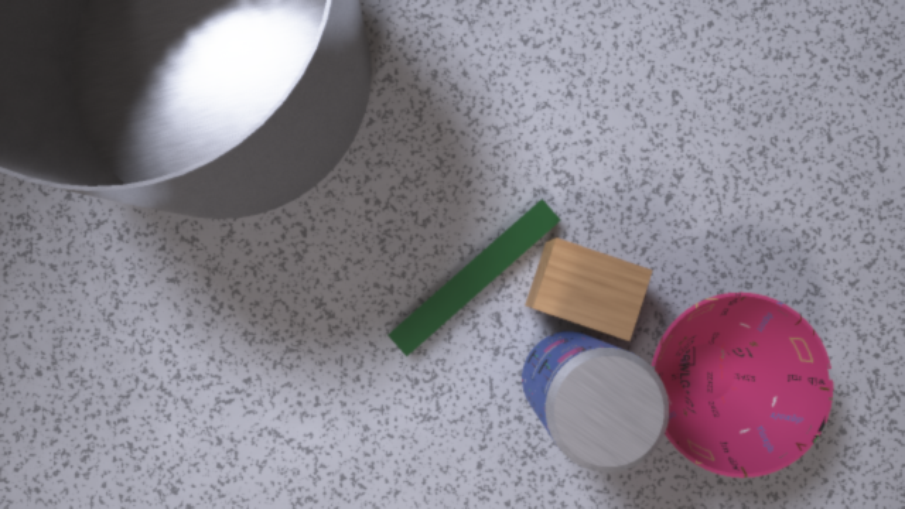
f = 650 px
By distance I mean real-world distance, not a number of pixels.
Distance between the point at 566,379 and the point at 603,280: 9.9cm
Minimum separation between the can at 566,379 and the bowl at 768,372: 0.8cm
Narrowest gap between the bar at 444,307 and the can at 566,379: 5.4cm
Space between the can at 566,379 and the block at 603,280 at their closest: 0.6cm
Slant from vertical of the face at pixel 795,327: 27°
